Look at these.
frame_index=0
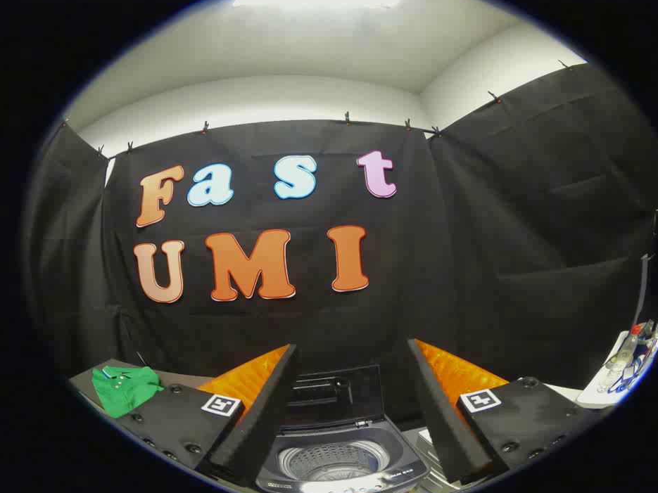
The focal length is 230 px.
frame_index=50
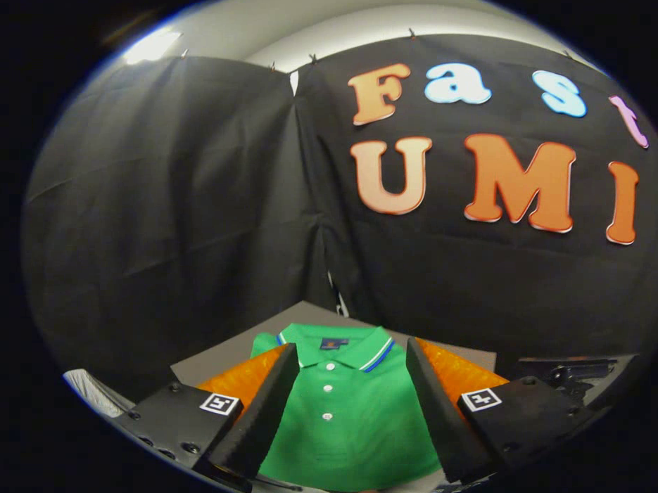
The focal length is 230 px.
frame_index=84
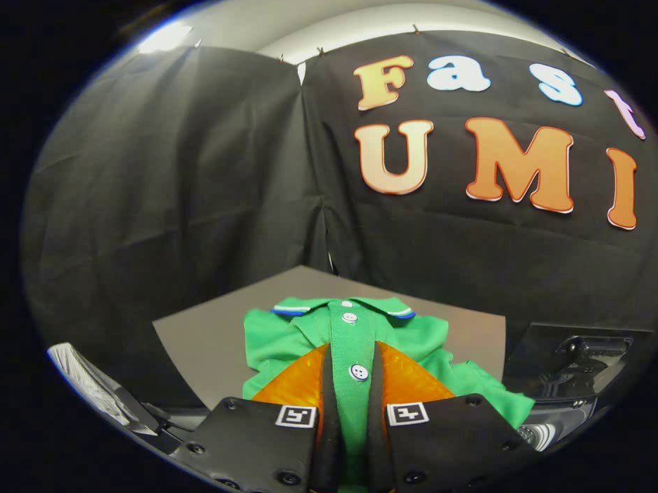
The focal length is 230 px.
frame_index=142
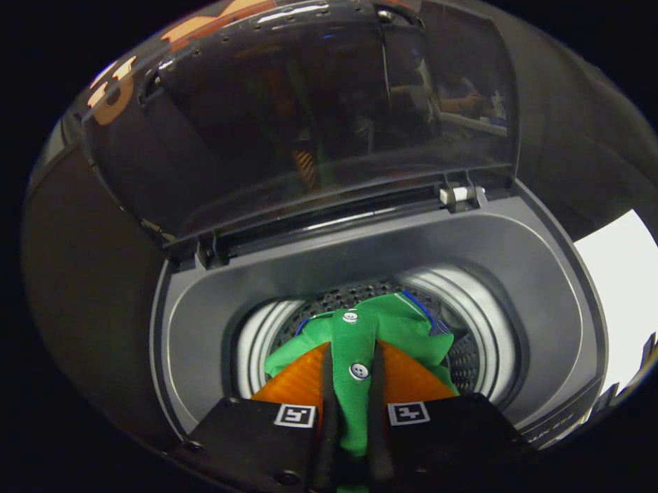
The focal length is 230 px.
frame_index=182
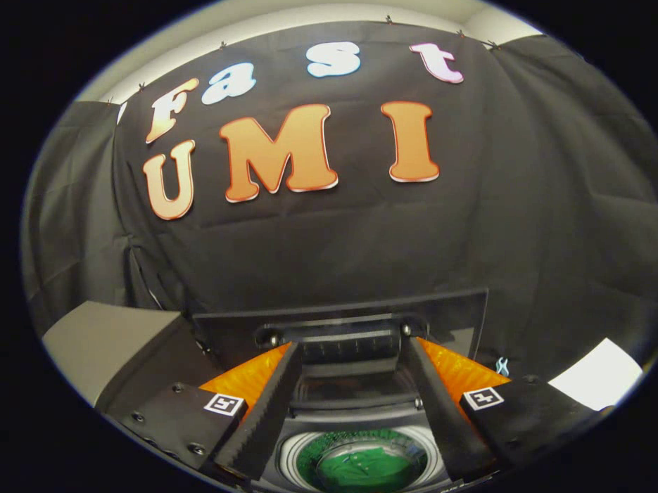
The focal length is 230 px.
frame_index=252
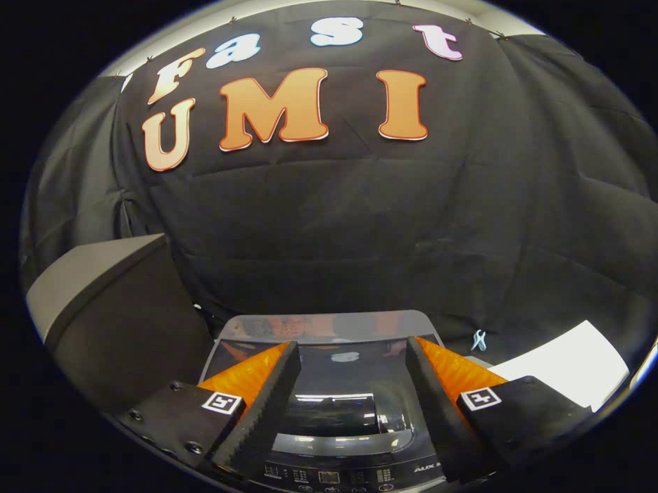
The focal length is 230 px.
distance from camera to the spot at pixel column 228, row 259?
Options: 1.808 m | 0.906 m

0.906 m

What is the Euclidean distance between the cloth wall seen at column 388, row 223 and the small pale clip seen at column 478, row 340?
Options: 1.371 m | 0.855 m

0.855 m

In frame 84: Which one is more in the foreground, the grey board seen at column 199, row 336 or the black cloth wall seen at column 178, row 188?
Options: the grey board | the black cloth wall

the grey board

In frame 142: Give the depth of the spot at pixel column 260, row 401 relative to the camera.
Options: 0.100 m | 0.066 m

0.066 m

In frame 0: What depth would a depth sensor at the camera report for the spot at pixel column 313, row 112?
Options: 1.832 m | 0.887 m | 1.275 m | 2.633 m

1.275 m

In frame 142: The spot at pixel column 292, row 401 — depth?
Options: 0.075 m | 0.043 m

0.075 m

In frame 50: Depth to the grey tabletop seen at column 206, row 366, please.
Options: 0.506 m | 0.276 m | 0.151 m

0.276 m

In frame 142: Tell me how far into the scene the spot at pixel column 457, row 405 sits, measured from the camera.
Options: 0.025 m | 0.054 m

0.054 m

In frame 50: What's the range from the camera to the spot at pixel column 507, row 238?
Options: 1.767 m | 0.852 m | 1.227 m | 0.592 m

0.592 m

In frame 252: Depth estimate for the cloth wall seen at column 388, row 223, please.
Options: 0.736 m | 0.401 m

0.736 m

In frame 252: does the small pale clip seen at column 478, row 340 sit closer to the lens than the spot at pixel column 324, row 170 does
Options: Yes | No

No

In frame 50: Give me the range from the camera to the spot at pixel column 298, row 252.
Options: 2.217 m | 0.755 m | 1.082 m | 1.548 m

1.082 m

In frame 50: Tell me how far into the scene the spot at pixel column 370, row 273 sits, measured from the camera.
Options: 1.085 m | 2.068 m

1.085 m

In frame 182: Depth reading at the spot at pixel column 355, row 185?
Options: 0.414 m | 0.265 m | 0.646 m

0.646 m

